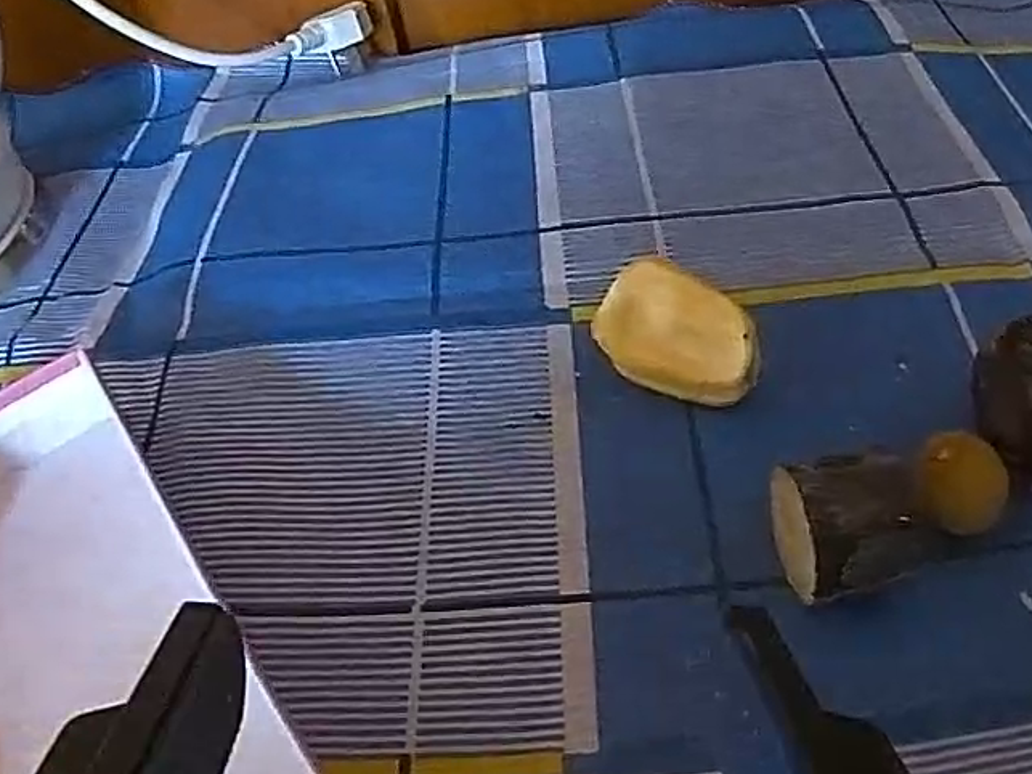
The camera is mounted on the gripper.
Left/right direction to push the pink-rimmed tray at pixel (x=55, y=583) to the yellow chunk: right.
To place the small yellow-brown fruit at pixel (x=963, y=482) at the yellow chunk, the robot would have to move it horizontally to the left in the image.
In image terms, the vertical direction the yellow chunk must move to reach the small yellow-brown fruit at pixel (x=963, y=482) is down.
